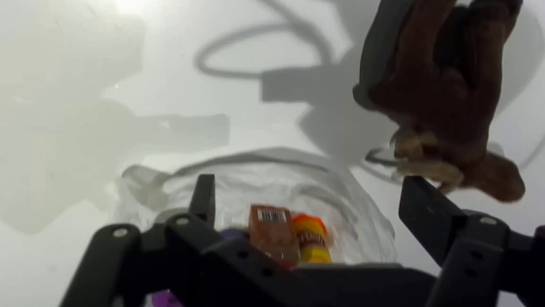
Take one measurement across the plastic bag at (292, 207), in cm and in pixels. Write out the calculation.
Real size ≈ 31.8 cm
Edges: (120, 178), (390, 224)
Size in the image = sqrt((390 - 120)^2 + (224 - 178)^2) = 274 px
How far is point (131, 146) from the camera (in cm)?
35.7
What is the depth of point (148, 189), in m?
0.380
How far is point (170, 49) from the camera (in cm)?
31.8
